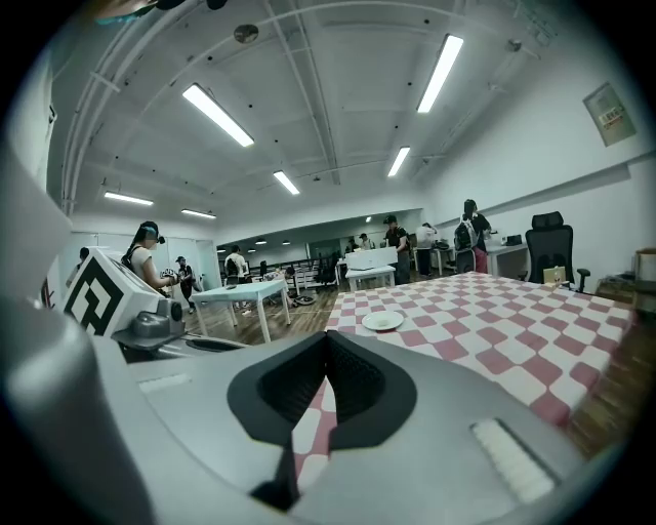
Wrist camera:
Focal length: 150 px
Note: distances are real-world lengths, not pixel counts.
distance the point at (x=269, y=315) and the point at (x=291, y=161)
Around 3.74 meters.
is the point at (x=327, y=177) closer than 3 meters to the camera
No.
Depth-wise, which is further back, the point at (x=246, y=239) or the point at (x=269, y=315)?
The point at (x=246, y=239).
